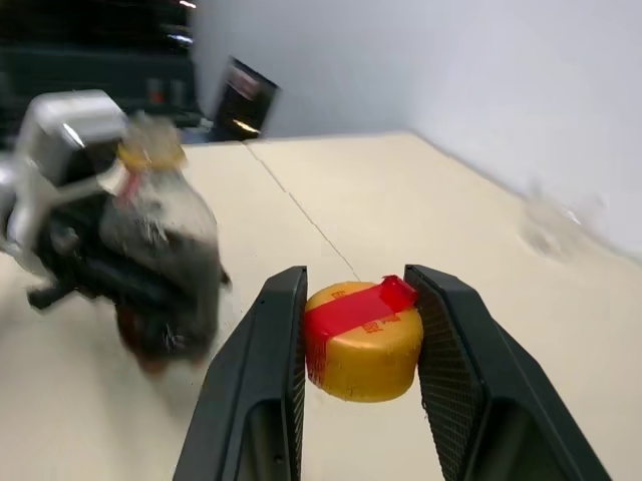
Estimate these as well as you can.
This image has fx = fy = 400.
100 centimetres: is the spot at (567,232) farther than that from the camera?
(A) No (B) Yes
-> (A)
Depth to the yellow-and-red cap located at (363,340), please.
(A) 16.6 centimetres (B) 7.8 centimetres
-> (B)
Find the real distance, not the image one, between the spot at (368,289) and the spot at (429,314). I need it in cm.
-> 1.5 centimetres
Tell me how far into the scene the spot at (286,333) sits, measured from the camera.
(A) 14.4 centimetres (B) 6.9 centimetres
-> (B)
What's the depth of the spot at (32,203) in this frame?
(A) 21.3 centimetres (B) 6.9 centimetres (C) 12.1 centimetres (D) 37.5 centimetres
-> (A)
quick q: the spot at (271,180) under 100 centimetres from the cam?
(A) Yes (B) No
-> (A)
